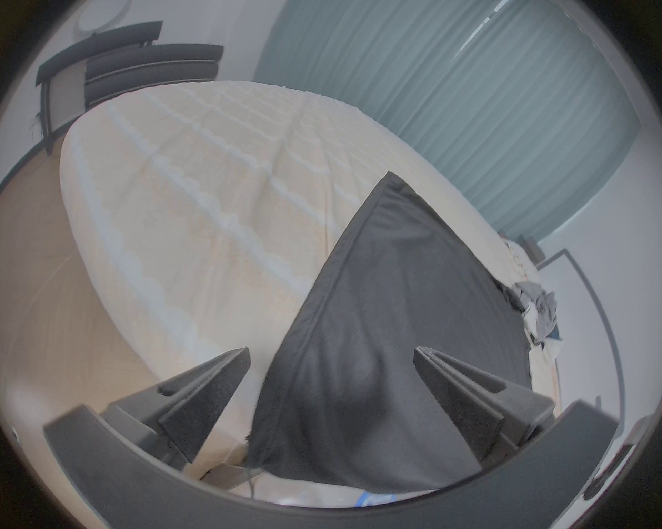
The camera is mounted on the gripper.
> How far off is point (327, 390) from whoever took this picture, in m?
0.097 m.
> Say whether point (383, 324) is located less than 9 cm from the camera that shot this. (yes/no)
No.
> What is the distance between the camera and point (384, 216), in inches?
9.2 in.
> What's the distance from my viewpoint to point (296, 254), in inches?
5.7 in.
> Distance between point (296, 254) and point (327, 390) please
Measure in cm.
10.2 cm.
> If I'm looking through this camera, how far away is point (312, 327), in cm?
11.5 cm.
